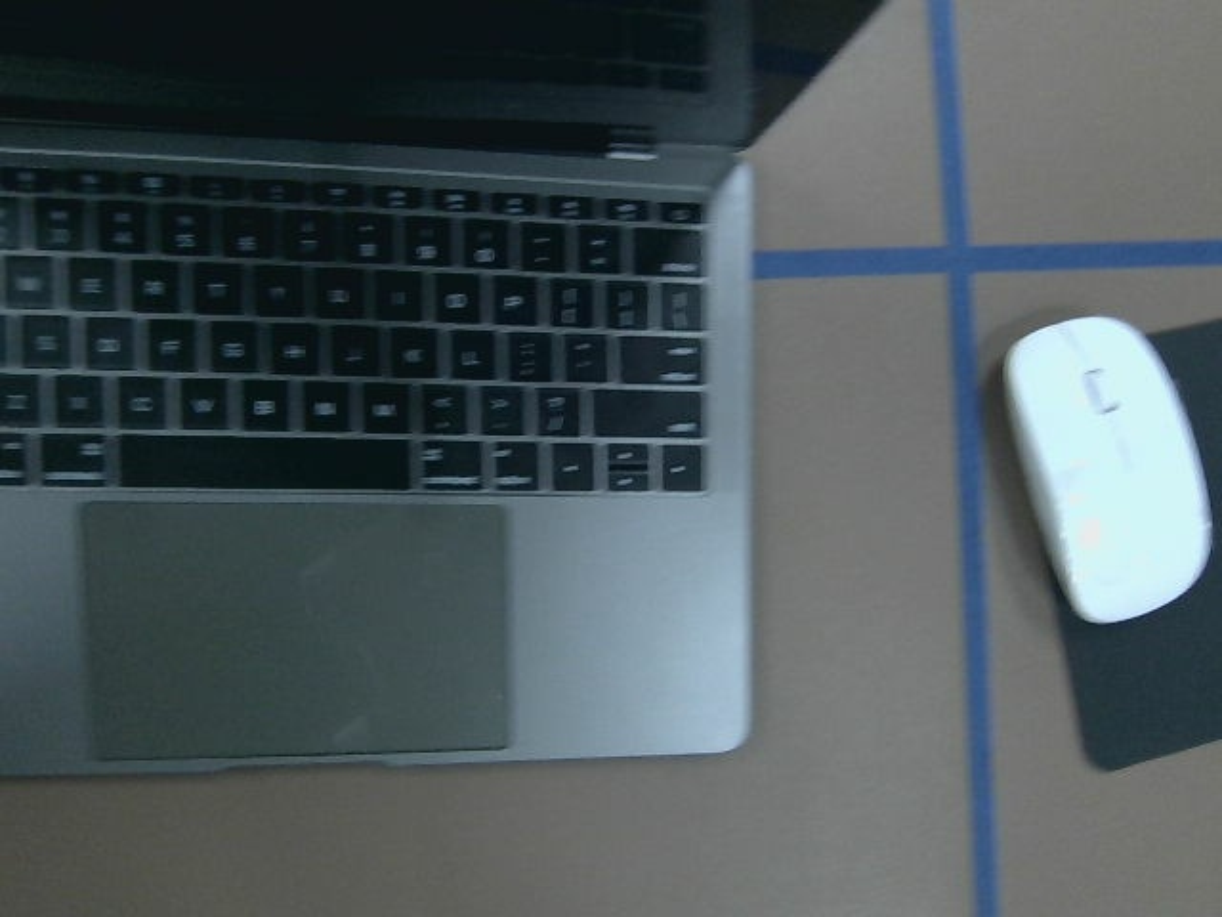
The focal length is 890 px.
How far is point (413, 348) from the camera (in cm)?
29.8
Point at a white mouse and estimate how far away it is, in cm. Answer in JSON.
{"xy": [1110, 457], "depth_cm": 31.9}
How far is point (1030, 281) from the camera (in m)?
0.335
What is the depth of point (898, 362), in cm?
32.9
